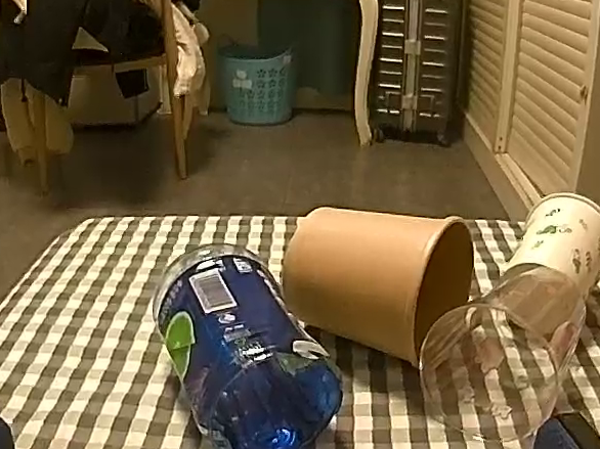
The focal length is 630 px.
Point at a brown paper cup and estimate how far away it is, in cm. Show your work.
Position in the image: (373, 277)
Endpoints: (371, 346), (381, 213)
Size in pixels = sqrt((381 - 371)**2 + (346 - 213)**2) = 133 px
Physical size ~ 7.2 cm
Distance from the camera = focal length * physical size / size in pixels = 630 * 7.2 / 133 = 34.1 cm
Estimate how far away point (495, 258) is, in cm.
45.4
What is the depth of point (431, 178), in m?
2.016
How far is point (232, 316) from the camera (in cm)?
28.4
